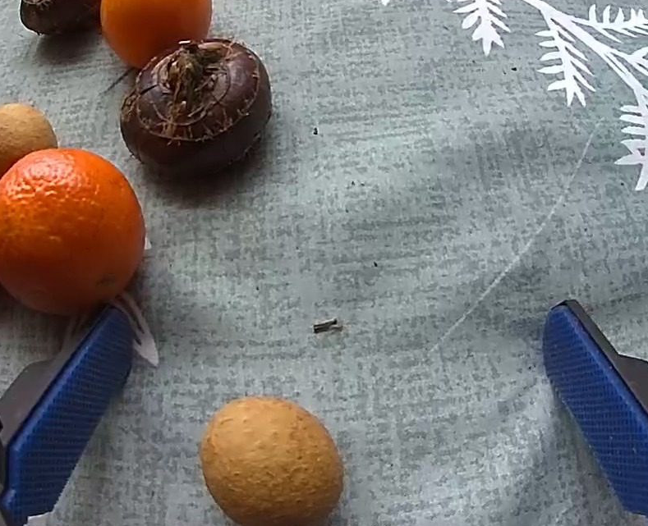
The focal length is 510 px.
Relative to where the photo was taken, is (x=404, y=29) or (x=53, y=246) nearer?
(x=53, y=246)

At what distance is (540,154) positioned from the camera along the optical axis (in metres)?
0.131

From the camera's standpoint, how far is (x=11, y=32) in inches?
6.62

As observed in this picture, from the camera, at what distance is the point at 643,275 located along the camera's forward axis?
0.114 metres

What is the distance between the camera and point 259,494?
0.080 metres

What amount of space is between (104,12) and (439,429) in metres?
0.152

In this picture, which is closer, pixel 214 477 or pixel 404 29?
pixel 214 477

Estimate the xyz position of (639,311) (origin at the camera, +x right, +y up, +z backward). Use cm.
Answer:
(7.9, -1.6, -11.1)

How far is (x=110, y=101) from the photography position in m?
0.148

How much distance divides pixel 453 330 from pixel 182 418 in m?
0.064

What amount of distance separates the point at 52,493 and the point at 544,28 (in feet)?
0.637

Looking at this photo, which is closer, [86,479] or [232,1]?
[86,479]

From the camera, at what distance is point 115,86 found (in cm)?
15.1

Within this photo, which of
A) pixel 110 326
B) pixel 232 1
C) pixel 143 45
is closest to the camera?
pixel 110 326

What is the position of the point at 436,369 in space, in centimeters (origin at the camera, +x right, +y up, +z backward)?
(2.5, -2.4, -10.9)

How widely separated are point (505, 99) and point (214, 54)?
0.282 ft

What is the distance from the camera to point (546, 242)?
4.72 inches

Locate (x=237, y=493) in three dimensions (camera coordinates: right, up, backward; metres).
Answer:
(-0.015, -0.041, -0.081)

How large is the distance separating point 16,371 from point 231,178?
7.9cm

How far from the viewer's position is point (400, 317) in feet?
0.378

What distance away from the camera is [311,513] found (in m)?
0.083

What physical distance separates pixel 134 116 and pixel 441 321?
0.305 feet

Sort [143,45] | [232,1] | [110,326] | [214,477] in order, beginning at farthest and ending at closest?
[232,1] > [143,45] > [110,326] > [214,477]
